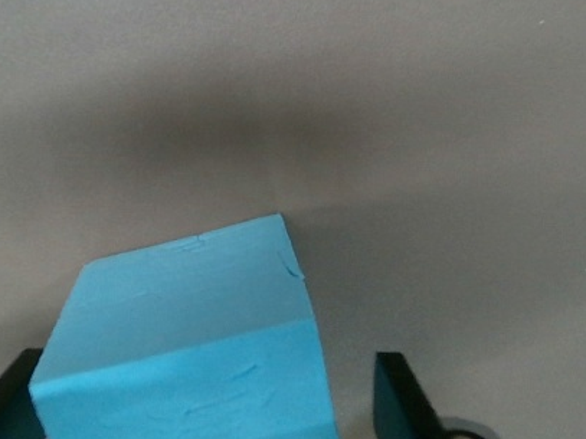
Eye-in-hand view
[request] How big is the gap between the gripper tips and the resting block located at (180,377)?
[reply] Approximately 53 mm
